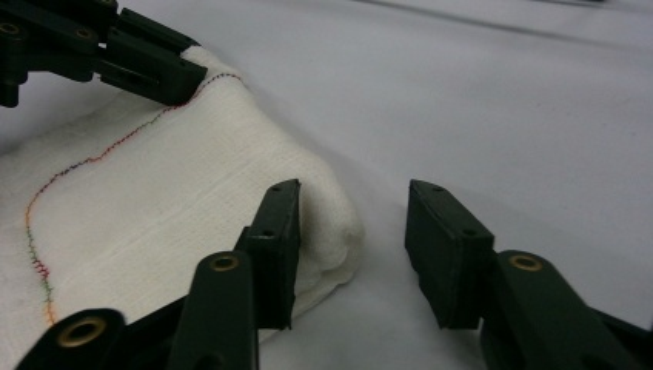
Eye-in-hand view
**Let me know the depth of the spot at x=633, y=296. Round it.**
0.09 meters

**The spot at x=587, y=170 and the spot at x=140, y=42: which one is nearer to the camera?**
The spot at x=587, y=170

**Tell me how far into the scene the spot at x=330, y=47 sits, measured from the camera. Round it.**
0.17 meters

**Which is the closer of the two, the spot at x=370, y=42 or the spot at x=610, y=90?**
The spot at x=610, y=90

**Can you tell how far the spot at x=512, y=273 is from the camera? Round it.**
0.06 meters

